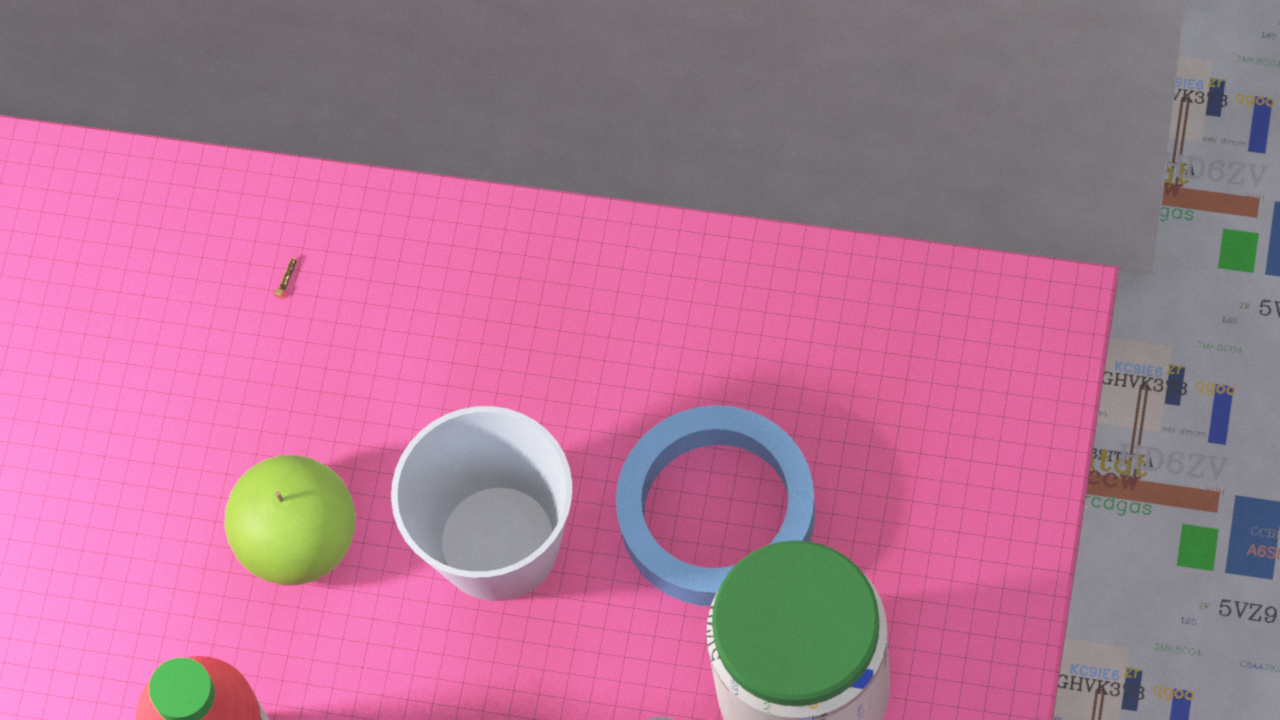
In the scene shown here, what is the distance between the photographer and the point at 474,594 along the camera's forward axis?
2067 millimetres

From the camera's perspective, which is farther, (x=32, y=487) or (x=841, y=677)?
(x=32, y=487)

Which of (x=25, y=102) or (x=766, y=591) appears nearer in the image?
(x=766, y=591)

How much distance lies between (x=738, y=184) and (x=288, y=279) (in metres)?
0.82

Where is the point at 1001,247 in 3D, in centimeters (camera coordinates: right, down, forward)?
(26.5, -8.2, 294.3)

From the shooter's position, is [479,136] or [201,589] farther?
[479,136]

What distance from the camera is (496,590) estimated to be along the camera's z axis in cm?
204.5

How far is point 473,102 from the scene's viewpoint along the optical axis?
287.0 centimetres

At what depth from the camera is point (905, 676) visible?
6.721 feet

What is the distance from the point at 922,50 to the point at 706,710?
737 millimetres

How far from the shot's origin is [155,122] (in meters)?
3.01

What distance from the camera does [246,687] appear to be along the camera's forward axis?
6.435 feet

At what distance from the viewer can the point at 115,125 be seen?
3.03 meters

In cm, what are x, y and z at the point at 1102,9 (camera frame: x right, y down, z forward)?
(29.5, -22.3, 255.8)

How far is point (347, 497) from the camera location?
2063mm

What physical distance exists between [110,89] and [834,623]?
3.886 feet

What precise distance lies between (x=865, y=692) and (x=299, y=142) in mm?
1151
